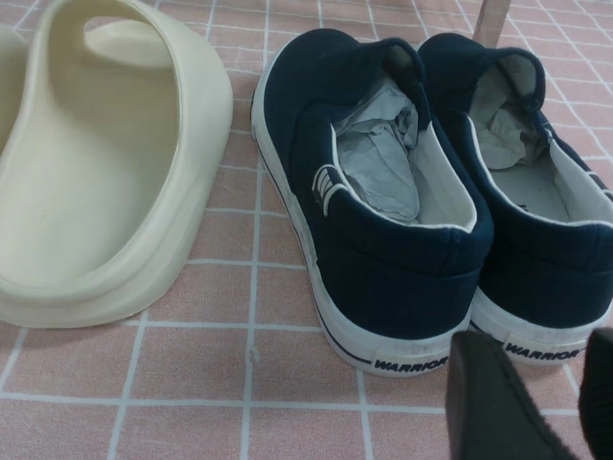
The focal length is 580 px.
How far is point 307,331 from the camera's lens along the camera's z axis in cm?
32.0

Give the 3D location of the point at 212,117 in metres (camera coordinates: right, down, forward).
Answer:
(-0.056, -0.067, 0.348)

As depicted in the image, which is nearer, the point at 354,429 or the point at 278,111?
the point at 354,429

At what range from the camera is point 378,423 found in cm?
28.3

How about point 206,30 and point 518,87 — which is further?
point 206,30

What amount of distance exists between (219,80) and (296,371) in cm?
19.0

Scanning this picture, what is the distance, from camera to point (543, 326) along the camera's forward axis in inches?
11.50

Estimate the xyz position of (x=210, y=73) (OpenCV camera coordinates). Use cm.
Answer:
(-5.9, -9.7, 36.0)

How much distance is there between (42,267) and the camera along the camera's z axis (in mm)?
318

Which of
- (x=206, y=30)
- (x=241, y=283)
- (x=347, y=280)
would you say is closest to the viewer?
(x=347, y=280)

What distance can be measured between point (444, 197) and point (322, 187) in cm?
6.4

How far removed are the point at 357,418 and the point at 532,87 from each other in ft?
0.687

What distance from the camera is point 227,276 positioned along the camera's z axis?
343 mm

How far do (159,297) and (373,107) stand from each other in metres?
0.161

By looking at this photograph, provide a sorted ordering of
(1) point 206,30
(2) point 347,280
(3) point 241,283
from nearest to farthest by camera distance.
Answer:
1. (2) point 347,280
2. (3) point 241,283
3. (1) point 206,30

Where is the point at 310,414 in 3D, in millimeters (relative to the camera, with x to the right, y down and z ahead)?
(2, 91, 283)

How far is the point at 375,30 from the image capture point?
1.955ft

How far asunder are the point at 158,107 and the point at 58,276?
159 millimetres

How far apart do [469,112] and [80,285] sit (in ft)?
0.759

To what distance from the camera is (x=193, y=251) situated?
0.355 meters

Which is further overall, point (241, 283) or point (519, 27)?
point (519, 27)

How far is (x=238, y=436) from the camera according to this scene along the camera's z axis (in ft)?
0.894

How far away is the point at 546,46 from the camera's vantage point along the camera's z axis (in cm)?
63.6
